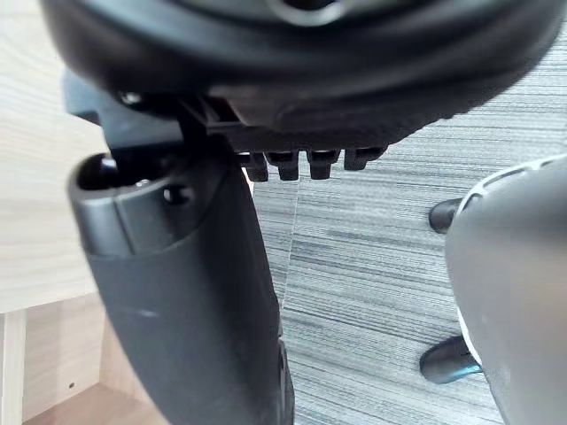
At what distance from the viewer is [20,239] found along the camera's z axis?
0.234 meters

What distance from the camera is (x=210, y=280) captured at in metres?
0.058

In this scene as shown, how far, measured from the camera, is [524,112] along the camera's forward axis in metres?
0.496

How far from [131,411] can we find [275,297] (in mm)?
770

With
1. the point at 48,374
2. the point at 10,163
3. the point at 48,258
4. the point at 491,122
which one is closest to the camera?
the point at 10,163

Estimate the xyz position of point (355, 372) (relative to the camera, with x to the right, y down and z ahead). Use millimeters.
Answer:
(142, 339, 577)

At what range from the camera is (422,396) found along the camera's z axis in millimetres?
537

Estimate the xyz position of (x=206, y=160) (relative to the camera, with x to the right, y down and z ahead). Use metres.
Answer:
(-0.018, -0.012, 0.057)

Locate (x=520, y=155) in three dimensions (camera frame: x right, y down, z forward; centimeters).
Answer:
(43.1, -11.3, 49.6)

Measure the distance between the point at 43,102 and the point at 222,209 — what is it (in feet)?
0.950

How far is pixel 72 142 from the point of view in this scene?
0.847ft

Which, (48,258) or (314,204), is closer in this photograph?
(48,258)

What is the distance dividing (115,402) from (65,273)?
56.9 cm

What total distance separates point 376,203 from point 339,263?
15.4cm

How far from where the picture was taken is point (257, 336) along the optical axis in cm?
7.1

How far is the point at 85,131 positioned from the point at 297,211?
0.429m

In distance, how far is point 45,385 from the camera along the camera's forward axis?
1.863 feet

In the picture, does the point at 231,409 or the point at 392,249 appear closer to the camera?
the point at 231,409

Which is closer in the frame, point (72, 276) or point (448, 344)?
point (72, 276)

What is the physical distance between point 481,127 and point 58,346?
1.011m

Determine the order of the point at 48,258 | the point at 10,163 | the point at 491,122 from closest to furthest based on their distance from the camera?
the point at 10,163 < the point at 48,258 < the point at 491,122

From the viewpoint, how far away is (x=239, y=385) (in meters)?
0.068

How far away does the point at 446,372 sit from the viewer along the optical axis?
50.8cm
